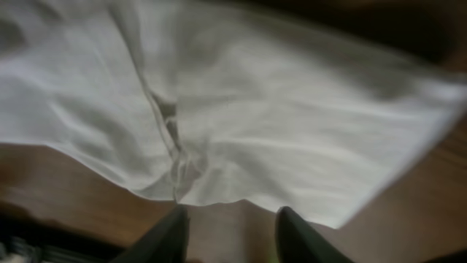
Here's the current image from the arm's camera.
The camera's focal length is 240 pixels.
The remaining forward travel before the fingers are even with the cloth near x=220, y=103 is 2.8 inches.
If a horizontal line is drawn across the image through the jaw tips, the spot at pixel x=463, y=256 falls below it.
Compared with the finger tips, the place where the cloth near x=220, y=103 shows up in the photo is higher.
